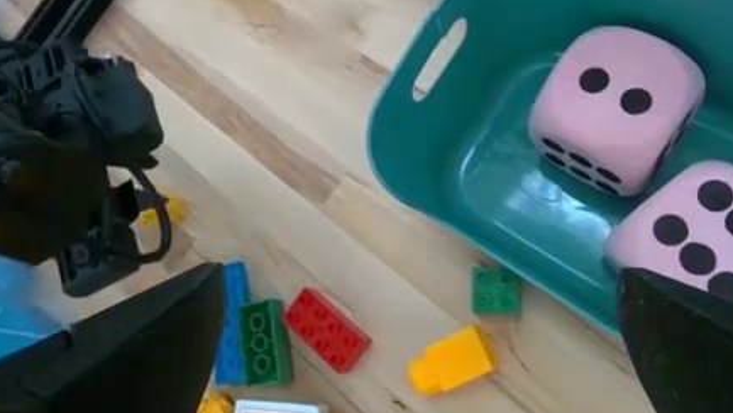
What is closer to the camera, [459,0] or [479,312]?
[459,0]

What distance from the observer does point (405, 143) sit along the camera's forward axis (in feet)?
1.178

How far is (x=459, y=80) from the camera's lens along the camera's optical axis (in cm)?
38.0

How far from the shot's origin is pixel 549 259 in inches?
15.23

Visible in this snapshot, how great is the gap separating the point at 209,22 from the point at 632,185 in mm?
432

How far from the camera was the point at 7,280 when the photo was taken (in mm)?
514

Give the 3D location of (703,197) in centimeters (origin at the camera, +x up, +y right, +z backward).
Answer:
(0.5, 18.0, -29.0)

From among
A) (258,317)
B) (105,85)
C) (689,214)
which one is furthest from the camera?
(258,317)

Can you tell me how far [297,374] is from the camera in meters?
0.436

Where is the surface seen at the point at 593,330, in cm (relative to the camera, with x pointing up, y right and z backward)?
(-8.4, 15.3, -36.9)

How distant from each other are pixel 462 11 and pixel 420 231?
0.167 metres

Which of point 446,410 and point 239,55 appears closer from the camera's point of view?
point 446,410

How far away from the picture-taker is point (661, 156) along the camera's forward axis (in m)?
0.327

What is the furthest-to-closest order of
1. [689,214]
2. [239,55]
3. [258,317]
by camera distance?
[239,55], [258,317], [689,214]

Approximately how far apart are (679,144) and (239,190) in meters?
0.353

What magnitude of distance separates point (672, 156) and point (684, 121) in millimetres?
61

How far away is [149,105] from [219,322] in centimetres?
27.7

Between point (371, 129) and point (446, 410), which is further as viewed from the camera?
point (446, 410)

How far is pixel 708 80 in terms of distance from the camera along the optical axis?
34.2cm

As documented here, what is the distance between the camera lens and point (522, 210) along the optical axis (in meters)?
0.402

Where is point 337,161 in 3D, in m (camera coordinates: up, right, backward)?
(0.038, -0.024, -0.468)

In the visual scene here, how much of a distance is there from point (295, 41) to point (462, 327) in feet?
0.988

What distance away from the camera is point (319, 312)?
42.6 cm
